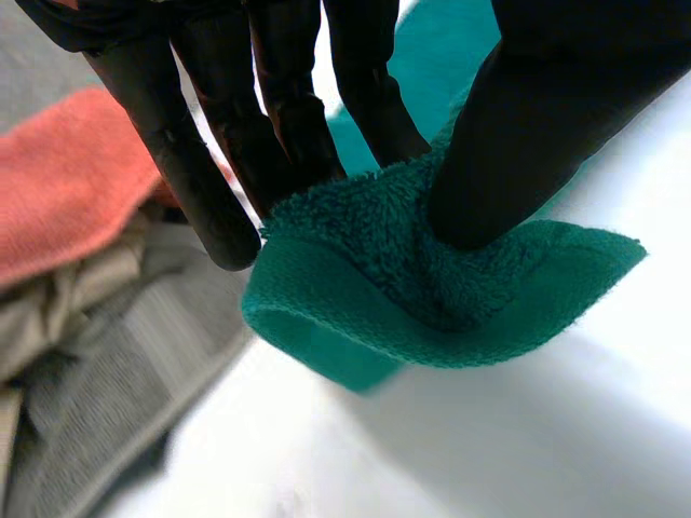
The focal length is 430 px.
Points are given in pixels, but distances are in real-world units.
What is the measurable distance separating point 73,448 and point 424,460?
209 millimetres

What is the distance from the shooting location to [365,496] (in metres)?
0.188

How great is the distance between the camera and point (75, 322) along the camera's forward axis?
0.927 ft

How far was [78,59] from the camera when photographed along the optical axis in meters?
0.553

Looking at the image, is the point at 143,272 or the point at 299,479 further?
the point at 143,272

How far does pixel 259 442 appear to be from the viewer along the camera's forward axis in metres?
0.225

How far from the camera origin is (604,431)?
161mm

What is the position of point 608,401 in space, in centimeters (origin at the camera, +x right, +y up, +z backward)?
(10.3, -5.5, -16.5)

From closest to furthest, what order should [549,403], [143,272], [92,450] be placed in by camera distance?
1. [549,403]
2. [92,450]
3. [143,272]

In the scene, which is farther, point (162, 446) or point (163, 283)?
point (163, 283)

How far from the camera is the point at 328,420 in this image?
21.3cm

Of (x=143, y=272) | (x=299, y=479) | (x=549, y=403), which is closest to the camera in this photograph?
(x=549, y=403)

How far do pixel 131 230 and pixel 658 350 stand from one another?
309mm

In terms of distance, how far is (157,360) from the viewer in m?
0.270

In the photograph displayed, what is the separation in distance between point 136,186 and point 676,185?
30.1cm

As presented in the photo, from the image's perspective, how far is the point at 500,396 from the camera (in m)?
0.183

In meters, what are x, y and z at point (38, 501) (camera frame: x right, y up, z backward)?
(-0.173, -0.134, -0.236)

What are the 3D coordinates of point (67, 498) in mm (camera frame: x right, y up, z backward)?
(-157, -133, -236)

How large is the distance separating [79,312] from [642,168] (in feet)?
1.119

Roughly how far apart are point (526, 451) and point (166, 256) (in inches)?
10.48

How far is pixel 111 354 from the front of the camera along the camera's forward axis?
0.269 metres

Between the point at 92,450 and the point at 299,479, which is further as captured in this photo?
the point at 92,450

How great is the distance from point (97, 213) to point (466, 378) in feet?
0.826
